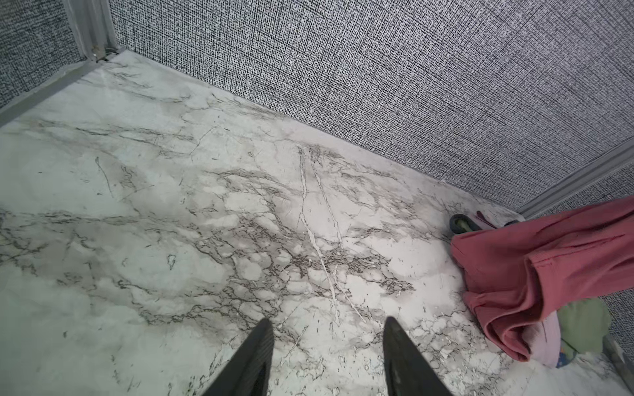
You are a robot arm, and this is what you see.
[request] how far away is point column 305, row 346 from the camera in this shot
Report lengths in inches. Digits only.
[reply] 9.6
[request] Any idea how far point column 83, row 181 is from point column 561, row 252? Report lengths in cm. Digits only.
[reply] 58.1
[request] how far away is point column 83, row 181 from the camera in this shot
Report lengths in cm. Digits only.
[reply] 24.4
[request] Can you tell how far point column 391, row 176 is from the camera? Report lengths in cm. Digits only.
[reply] 52.6
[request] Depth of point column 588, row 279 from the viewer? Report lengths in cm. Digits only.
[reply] 28.8
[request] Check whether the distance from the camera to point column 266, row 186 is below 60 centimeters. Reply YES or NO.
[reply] YES
